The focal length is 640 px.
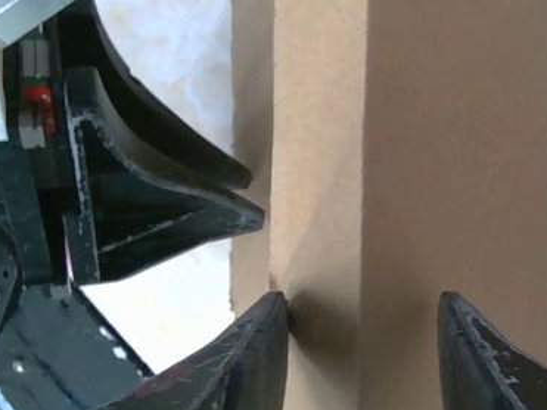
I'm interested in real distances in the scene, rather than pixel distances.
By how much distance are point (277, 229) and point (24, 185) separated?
119 mm

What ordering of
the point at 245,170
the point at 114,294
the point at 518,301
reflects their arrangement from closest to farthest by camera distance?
the point at 518,301
the point at 245,170
the point at 114,294

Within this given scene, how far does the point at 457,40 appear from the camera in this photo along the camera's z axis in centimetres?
14.6

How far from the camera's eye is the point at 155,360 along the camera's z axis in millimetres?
394

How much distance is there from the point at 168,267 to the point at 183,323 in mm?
33

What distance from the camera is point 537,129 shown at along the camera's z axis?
0.18 meters

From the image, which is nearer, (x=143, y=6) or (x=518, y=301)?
(x=518, y=301)

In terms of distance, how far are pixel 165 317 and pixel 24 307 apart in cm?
13.6

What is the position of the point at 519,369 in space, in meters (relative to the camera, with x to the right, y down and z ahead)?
(0.037, 0.025, 0.091)

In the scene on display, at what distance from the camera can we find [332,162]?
0.14 m

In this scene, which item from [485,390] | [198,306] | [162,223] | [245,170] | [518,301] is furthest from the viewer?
[198,306]

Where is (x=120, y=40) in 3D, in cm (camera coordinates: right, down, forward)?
(-8.6, -9.4, 38.8)

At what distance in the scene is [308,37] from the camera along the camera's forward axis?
0.14 metres

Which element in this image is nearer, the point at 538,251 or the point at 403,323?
the point at 403,323

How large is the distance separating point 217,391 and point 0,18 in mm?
141

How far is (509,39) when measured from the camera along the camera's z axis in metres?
0.16

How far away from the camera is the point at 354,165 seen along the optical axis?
0.434 ft

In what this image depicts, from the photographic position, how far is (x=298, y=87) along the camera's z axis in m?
0.14

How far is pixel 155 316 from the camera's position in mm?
389

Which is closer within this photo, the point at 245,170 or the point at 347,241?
the point at 347,241

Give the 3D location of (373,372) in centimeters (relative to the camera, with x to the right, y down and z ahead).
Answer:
(2.2, 3.6, 13.6)

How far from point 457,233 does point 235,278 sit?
0.672 feet

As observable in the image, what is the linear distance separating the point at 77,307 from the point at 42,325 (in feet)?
0.13
